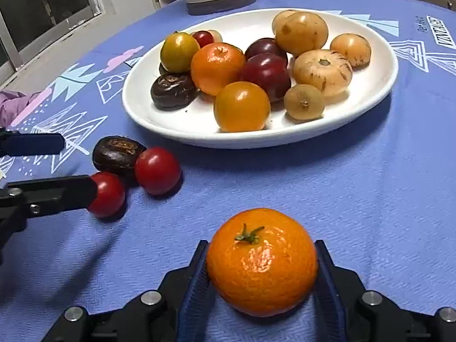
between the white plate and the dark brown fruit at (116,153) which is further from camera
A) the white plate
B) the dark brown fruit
A
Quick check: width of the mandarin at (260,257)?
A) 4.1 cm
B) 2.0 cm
A
